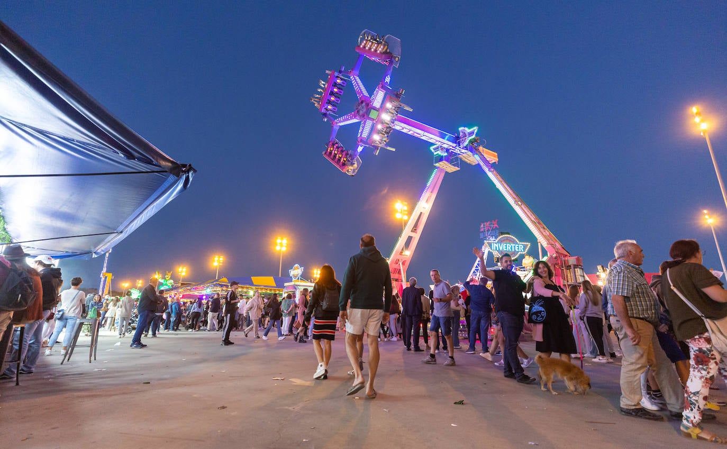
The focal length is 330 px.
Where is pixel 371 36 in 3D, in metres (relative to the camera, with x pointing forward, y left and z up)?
(28.45, -0.71, 16.35)

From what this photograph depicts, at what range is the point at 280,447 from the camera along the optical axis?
7.91 ft

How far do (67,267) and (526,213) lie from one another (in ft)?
106

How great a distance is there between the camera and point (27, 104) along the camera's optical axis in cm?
349

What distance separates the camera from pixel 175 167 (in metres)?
4.75

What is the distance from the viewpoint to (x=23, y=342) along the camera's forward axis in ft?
17.3

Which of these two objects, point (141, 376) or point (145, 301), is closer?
point (141, 376)

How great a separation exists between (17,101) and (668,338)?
7.75m

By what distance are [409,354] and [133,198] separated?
7151 millimetres

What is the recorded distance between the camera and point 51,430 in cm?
271

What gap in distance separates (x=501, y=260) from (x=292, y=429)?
4.73 metres

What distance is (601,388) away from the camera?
15.8ft

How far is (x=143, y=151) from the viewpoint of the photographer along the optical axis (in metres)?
4.29

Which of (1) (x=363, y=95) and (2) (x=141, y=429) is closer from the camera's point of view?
(2) (x=141, y=429)

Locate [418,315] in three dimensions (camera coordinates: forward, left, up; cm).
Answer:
(898, -150, -251)

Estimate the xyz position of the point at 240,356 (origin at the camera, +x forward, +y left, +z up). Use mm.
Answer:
(7746, 2908, -3114)

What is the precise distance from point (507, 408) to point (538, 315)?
6.75 ft

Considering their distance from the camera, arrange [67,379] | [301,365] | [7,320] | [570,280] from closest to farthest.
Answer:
[7,320]
[67,379]
[301,365]
[570,280]

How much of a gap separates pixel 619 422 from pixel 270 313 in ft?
40.6

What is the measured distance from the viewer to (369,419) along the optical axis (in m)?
3.13

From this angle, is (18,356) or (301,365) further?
(301,365)

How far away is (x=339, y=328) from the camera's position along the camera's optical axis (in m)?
19.1

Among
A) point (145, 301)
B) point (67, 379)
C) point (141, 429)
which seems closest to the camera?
point (141, 429)
